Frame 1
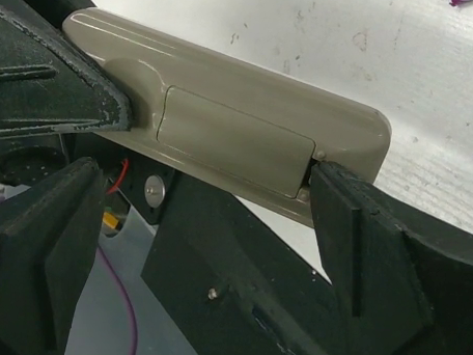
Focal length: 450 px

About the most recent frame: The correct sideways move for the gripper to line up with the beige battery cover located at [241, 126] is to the right.
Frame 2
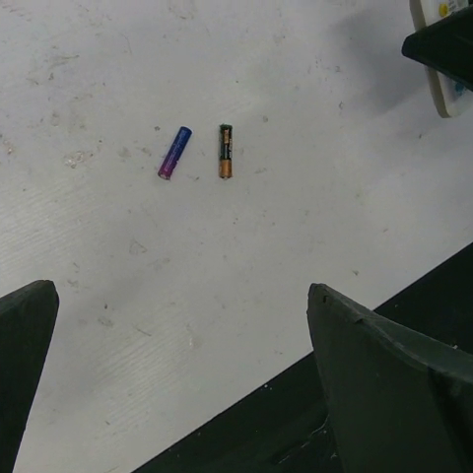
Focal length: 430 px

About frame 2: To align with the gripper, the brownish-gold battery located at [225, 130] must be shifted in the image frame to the left.
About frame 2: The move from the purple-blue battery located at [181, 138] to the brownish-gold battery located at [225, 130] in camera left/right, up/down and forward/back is 3 centimetres to the right, 1 centimetre up and 1 centimetre forward.
